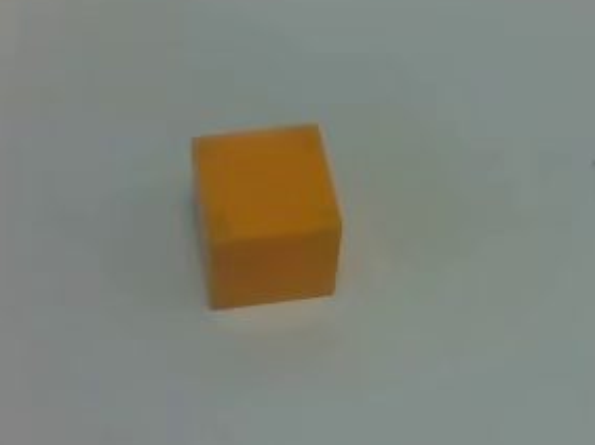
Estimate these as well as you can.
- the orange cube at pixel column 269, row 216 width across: 4.0 cm
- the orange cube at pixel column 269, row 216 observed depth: 37.1 cm
